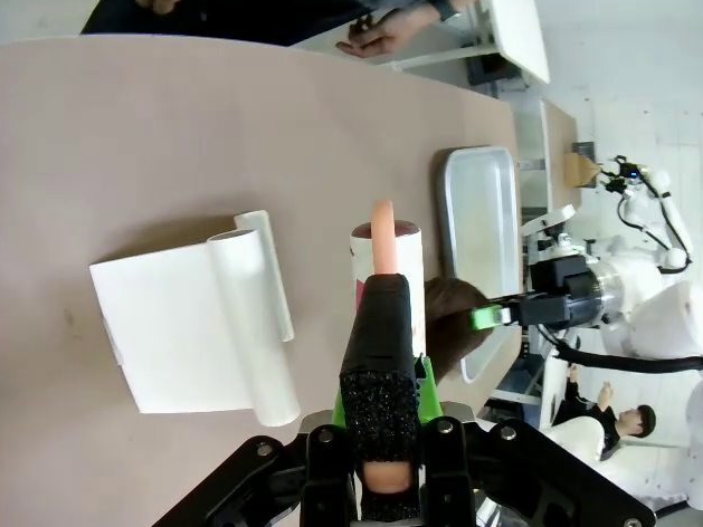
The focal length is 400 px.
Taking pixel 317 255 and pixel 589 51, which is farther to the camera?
pixel 589 51

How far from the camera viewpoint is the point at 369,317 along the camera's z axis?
0.455 ft

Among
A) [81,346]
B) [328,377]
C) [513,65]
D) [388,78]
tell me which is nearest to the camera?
[81,346]

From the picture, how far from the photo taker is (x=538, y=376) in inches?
83.34

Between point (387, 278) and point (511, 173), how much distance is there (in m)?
0.66

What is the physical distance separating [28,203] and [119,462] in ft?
0.57

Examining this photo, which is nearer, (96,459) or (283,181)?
(96,459)

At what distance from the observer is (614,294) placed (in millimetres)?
421

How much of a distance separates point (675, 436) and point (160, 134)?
445.5 cm

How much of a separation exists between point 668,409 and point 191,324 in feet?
13.80

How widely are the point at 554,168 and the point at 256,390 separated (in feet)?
6.47

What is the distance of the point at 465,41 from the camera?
280.8cm

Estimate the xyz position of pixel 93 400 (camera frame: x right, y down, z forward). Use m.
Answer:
(-0.161, 0.083, 0.205)

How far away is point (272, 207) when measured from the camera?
1.035 feet

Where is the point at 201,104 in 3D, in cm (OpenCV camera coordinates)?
(-10.5, -11.3, 25.8)

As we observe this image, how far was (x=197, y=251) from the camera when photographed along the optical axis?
19.9cm

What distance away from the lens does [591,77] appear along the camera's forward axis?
2.91 metres

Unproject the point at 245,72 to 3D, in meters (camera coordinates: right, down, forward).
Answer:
(-0.083, -0.150, 0.284)

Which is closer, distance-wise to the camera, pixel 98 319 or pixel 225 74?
pixel 98 319

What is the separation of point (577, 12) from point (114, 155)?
4015 millimetres

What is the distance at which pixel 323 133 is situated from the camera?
1.169 feet

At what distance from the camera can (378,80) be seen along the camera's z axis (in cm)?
41.9

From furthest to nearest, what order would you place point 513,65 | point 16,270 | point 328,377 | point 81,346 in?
point 513,65 → point 328,377 → point 81,346 → point 16,270
